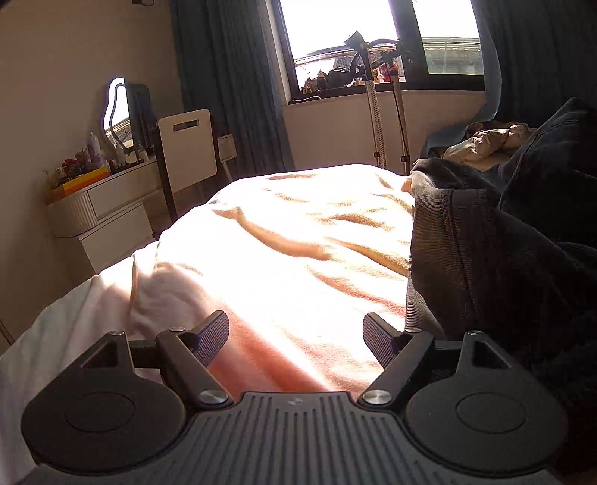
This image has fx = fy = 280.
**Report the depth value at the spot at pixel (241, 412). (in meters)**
0.055

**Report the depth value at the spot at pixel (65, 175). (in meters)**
0.883

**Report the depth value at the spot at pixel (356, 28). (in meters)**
1.325

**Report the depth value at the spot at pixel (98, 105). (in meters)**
1.069

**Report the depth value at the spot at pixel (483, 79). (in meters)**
1.115

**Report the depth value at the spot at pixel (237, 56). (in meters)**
1.412

